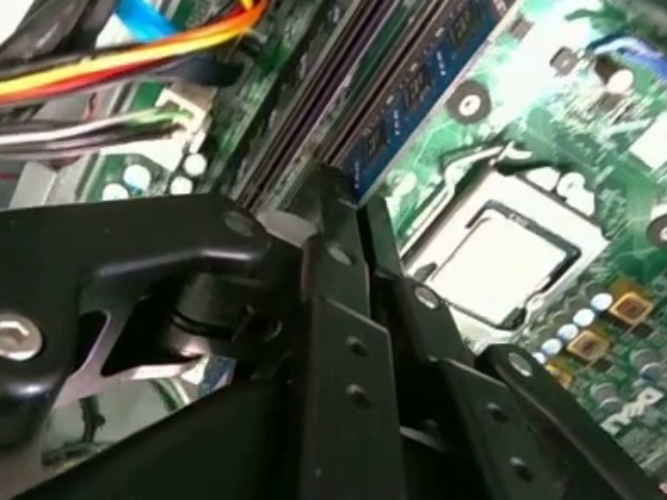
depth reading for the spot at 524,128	0.19 m
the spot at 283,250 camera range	0.13 m
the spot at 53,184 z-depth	0.21 m
